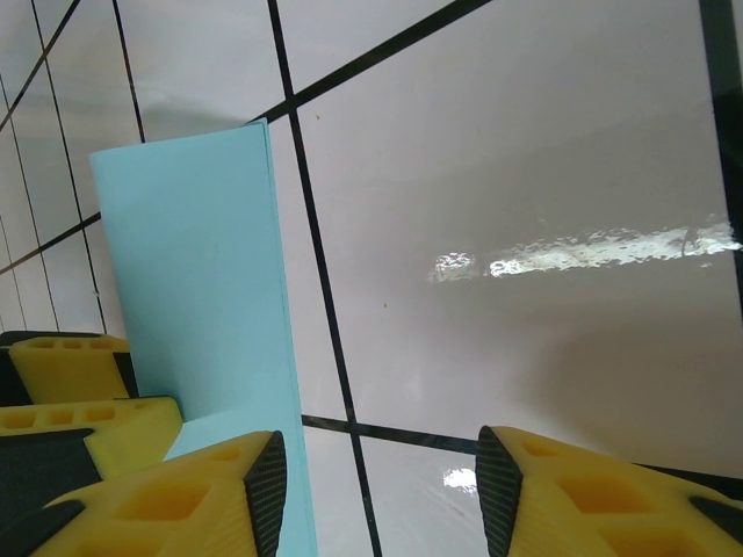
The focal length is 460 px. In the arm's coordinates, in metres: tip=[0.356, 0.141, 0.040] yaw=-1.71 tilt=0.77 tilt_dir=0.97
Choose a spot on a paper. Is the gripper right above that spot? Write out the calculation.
Paper: at (192, 279)
Spot straight below the gripper: (458, 406)
Offset right in the image ~ -0.116 m
Offset up in the image ~ 0.024 m
Image right, in the arm's axes = (cos(yaw), sin(yaw)) = (cos(-1.71), sin(-1.71)) = (-0.139, -0.990)
Image up, in the arm's axes = (-sin(yaw), cos(yaw)) = (0.990, -0.139)
Move = offset right * image right + offset up * image up = -0.116 * (-0.139, -0.990) + 0.024 * (0.990, -0.139) = (0.040, 0.112) m
Target = tip + move = (0.356, 0.141) + (0.040, 0.112) = (0.396, 0.253) m
Length of the move = sqrt(0.040**2 + 0.112**2) = 0.119 m
Lined up (within 0.02 m)? 0.119 >= 0.02, so no
